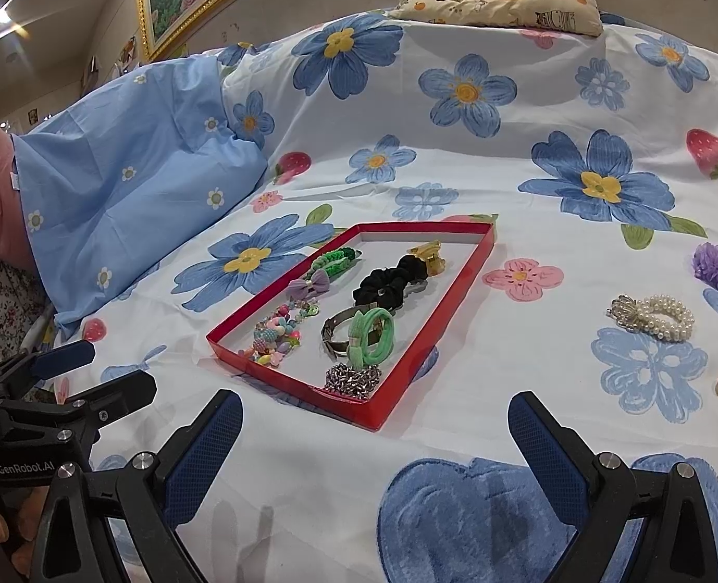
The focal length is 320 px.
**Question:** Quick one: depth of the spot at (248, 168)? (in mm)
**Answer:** 737 millimetres

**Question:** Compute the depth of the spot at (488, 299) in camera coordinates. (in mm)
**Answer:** 284 millimetres

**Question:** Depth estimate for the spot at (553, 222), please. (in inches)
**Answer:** 14.2 inches

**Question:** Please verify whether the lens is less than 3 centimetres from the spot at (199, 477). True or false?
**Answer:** false

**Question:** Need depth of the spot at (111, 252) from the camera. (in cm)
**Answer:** 51.9 centimetres

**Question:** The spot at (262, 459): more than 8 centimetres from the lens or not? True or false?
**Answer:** true

